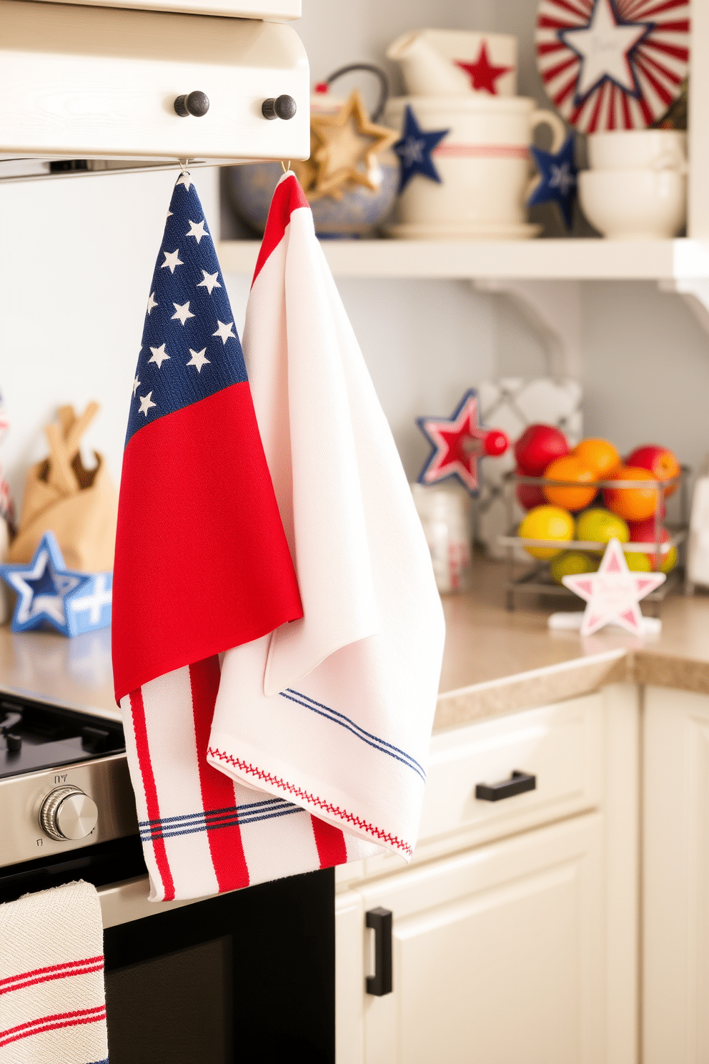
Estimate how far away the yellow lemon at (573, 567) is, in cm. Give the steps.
Endpoints: (551, 575), (597, 561)
Physical size ≈ 6.2 cm
Size in the image = √((597 - 551)² + (575 - 561)²) = 48 px
Focal length ≈ 2180 px
Distance from the camera = focal length × physical size / size in the image = 2180 × 6.2 / 48 = 281.6 cm
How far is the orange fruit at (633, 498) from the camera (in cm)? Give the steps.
Endpoints: (602, 494), (659, 494)
Physical size ≈ 7.2 cm
Size in the image = 659 - 602 = 57 px
Distance from the camera = focal length × physical size / size in the image = 2180 × 7.2 / 57 = 275.4 cm
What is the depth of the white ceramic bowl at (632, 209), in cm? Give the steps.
Endpoints: (580, 203), (686, 203)
Physical size ≈ 13.7 cm
Size in the image = 686 - 580 = 106 px
Distance from the camera = focal length × physical size / size in the image = 2180 × 13.7 / 106 = 281.8 cm
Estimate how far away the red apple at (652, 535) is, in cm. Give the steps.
Endpoints: (652, 516), (652, 570)
Physical size ≈ 7.0 cm
Size in the image = 570 - 516 = 54 px
Distance from the camera = focal length × physical size / size in the image = 2180 × 7.0 / 54 = 282.6 cm
